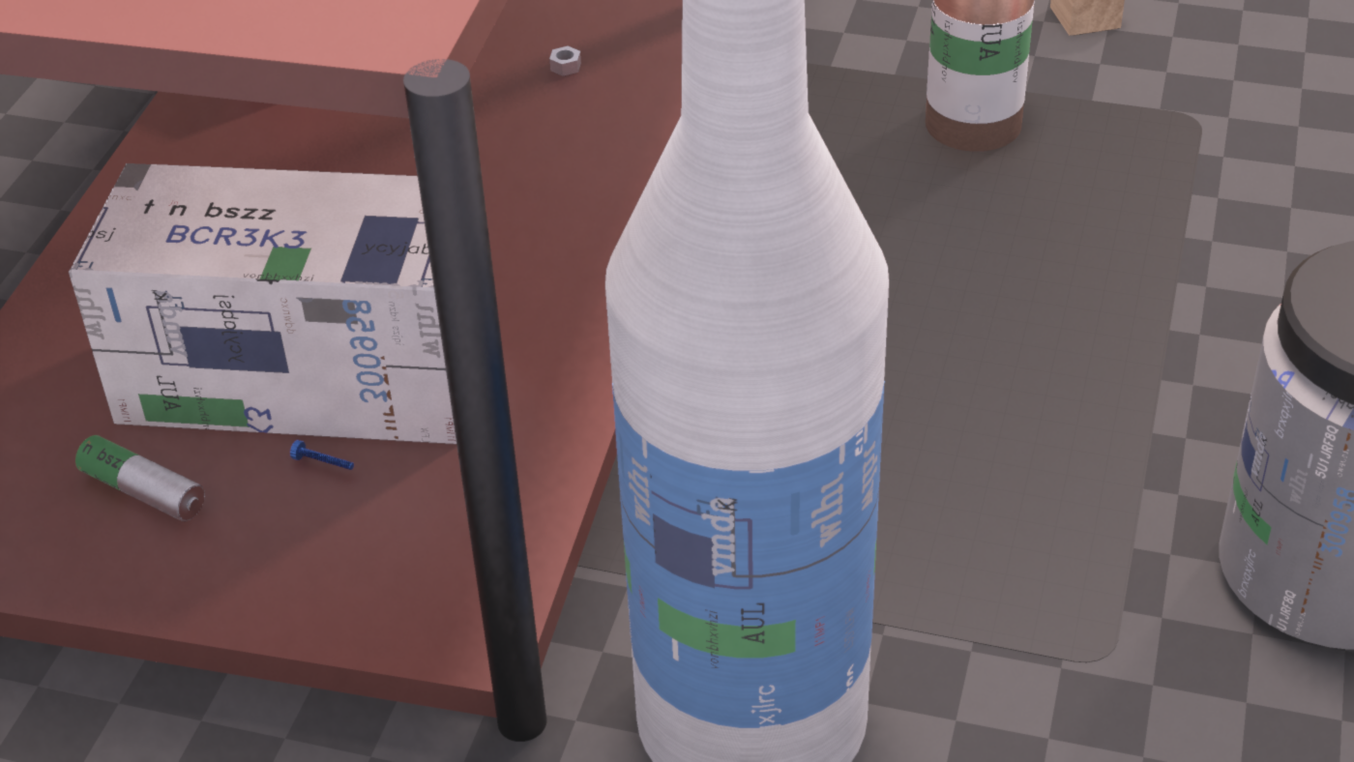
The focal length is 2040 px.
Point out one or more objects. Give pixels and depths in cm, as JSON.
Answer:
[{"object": "nut", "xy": [565, 61], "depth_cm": 92.5}, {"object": "box", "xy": [265, 304], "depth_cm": 71.5}]

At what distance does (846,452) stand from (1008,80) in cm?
36.8

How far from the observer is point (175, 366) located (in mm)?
741

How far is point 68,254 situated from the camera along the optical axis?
33.19 inches

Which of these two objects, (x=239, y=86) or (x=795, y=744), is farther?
(x=795, y=744)

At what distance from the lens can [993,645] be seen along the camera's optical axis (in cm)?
69.0

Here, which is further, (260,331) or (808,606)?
(260,331)

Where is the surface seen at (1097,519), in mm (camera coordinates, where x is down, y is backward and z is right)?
(50, -732, 151)

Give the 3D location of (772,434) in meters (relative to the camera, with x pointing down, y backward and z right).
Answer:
(0.014, -0.536, 0.025)

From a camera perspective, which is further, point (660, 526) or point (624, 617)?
point (624, 617)

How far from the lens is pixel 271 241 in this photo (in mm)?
724

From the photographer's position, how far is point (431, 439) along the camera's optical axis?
751 mm

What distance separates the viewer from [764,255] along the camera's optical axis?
510mm

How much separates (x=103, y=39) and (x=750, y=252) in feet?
0.570

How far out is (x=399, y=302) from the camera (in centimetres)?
70.7

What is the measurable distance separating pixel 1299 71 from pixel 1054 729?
407 millimetres

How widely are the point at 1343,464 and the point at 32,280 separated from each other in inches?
20.26

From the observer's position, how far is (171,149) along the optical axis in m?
0.896
